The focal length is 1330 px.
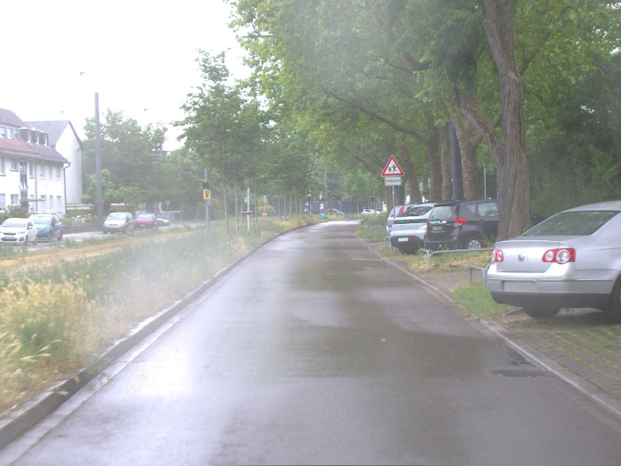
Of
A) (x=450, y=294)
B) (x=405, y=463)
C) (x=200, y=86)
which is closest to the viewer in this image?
(x=405, y=463)

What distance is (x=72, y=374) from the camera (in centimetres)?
1129

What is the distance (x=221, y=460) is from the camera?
8142 millimetres

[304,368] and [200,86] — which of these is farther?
[200,86]

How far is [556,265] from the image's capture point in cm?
1586

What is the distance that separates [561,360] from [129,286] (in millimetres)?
8776

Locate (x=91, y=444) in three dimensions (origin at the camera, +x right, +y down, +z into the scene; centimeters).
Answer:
(-142, 136, 864)

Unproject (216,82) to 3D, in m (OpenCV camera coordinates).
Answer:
(-3.41, -5.42, 48.39)

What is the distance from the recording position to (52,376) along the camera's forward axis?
34.6ft

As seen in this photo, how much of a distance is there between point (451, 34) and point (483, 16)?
1013mm

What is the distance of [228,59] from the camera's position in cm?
4810

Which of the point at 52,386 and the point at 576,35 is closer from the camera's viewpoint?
the point at 52,386

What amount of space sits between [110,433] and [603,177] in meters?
37.0

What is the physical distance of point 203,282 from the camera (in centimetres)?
2244

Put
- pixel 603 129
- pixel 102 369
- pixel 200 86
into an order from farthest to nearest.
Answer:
pixel 200 86, pixel 603 129, pixel 102 369

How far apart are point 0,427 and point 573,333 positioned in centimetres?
862

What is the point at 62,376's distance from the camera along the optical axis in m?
11.0

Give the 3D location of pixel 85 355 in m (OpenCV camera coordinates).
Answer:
(-2.00, 1.09, 11.85)

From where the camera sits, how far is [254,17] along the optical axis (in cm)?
4586

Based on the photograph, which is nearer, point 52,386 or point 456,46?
point 52,386

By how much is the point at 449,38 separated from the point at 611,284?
19.1 metres

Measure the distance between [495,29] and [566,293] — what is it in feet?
62.2

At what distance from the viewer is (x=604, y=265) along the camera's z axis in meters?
15.7
